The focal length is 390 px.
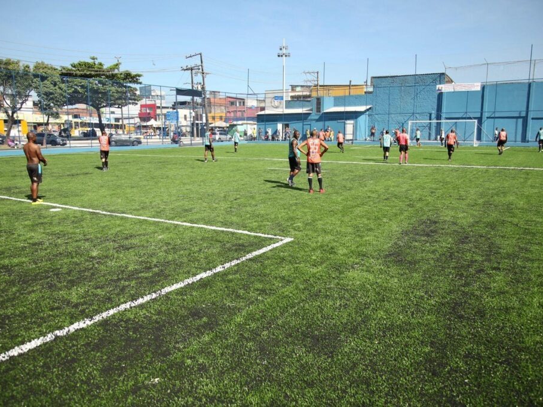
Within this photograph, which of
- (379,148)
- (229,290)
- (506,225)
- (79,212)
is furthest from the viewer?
(379,148)

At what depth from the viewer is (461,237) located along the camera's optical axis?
22.5 feet

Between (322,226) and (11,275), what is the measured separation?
510 cm

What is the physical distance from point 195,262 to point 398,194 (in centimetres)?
741

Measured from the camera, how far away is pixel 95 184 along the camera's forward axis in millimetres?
13649

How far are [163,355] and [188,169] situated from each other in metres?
15.8

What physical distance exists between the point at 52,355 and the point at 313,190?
9389 mm

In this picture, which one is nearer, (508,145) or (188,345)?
(188,345)

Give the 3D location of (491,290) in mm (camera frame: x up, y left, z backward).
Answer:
(-1009, -2557, -4624)

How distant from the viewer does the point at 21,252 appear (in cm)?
608

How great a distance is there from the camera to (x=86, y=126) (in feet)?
164

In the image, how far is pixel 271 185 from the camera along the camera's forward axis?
526 inches

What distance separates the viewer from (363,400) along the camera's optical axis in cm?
277

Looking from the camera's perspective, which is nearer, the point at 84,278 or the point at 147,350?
the point at 147,350

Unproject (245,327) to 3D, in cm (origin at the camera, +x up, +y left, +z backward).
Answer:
(-119, 25, -377)

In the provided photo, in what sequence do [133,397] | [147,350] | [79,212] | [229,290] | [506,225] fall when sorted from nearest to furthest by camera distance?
[133,397], [147,350], [229,290], [506,225], [79,212]

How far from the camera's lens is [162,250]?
6.20 meters

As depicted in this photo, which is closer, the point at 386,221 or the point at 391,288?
the point at 391,288

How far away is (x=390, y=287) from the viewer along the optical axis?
15.3 feet

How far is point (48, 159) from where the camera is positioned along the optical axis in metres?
25.8

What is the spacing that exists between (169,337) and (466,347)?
104 inches

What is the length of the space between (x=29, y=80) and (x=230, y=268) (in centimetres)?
3230

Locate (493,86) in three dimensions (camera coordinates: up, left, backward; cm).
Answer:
(1337, -2543, -4563)
